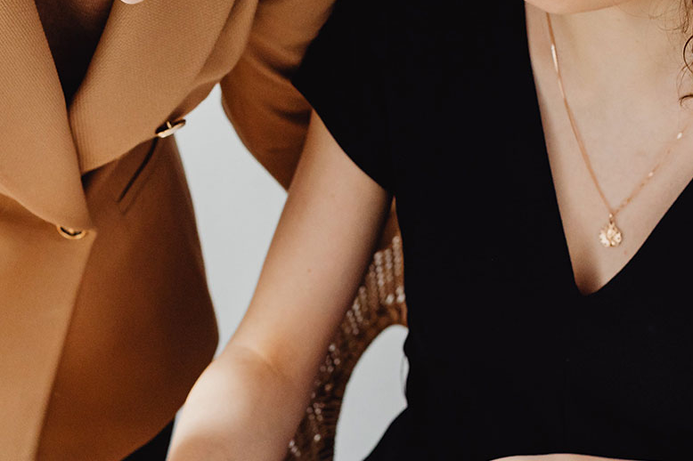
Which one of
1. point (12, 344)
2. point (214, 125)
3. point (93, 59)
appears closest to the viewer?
point (93, 59)

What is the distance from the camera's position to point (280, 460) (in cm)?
116

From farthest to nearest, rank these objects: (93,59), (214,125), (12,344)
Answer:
(214,125)
(12,344)
(93,59)

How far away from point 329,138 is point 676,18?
345 mm

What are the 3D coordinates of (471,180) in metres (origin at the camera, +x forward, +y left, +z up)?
(1.22, -0.12, 0.05)

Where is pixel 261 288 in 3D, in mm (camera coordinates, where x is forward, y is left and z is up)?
(1252, 86, -59)

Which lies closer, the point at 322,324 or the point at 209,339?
the point at 322,324

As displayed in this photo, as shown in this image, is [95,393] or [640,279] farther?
[95,393]

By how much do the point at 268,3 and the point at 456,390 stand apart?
1.43 ft

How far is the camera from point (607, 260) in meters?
1.19

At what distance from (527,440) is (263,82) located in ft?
1.47

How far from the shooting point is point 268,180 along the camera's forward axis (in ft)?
5.75

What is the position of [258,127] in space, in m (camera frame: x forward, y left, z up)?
(1.34, 0.09, 0.11)

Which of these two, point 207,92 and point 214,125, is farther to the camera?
point 214,125

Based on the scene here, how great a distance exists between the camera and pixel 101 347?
1.36 metres

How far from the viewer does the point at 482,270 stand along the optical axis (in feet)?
4.01

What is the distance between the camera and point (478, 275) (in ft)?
4.01

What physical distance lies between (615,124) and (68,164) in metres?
0.51

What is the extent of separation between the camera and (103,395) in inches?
54.4

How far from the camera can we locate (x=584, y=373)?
3.91 feet

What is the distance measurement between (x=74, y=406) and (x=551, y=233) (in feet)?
1.85

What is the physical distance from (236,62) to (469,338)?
357 millimetres

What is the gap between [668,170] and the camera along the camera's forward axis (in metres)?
1.18
